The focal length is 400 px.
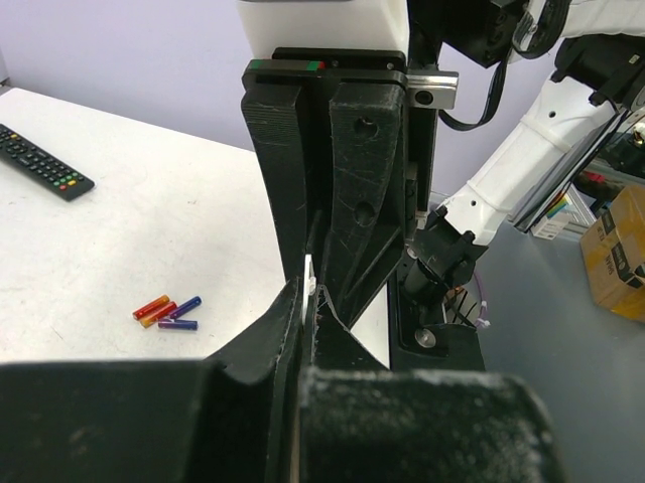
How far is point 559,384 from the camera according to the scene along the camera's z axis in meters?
0.550

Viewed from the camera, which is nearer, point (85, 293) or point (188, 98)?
point (85, 293)

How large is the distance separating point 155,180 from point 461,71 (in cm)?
52.8

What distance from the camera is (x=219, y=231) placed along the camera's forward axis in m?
0.586

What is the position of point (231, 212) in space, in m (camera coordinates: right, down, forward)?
(-0.139, -0.052, 0.621)

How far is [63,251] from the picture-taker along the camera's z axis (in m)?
0.493

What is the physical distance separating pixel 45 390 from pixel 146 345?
0.450m

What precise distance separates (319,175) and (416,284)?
425 mm

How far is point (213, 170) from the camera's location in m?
0.682

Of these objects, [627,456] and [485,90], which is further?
[485,90]

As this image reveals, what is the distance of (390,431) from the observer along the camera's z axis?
30mm

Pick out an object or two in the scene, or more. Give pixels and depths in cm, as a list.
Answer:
- plate (308, 277): 15.1 cm

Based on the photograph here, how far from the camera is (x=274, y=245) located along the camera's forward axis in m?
0.595

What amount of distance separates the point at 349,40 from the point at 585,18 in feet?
0.764

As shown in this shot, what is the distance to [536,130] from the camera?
418 millimetres

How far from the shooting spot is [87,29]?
0.660 metres

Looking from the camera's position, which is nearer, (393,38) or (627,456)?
(393,38)

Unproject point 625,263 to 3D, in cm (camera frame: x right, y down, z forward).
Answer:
(51.7, 2.9, 66.4)
